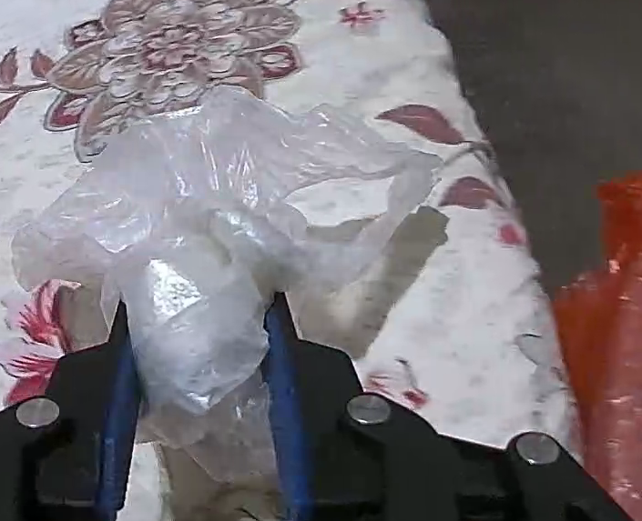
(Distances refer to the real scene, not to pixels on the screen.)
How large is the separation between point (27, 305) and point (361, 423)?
0.14 meters

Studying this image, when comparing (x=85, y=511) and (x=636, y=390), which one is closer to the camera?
(x=85, y=511)

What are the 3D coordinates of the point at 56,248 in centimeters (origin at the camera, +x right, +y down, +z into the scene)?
(-6.2, -0.2, 12.2)

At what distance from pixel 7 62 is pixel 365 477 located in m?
0.28

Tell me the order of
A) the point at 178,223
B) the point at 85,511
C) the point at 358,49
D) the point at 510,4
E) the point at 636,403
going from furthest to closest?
the point at 510,4
the point at 358,49
the point at 636,403
the point at 178,223
the point at 85,511

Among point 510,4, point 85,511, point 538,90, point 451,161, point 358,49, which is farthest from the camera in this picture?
point 510,4

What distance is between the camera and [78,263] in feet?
0.39

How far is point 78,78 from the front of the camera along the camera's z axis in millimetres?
240

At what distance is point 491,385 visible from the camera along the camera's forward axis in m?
0.16

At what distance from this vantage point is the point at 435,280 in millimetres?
182

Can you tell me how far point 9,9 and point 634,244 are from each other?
35.8 cm

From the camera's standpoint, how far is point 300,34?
0.26 m

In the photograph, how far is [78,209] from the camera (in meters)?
0.12

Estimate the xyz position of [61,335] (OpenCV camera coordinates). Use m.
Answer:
(-0.082, 0.027, 0.168)

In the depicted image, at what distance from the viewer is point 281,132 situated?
0.14 meters

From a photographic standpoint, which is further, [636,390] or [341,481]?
[636,390]

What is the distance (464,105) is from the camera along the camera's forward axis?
23.7 centimetres

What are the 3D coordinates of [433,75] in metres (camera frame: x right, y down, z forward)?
(0.053, -0.082, 0.244)

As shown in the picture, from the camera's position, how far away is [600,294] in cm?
19.7

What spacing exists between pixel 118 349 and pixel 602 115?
1106 mm

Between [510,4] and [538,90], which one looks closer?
[538,90]

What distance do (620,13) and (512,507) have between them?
149.4 centimetres

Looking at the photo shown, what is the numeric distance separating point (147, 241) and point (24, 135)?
5.77 inches
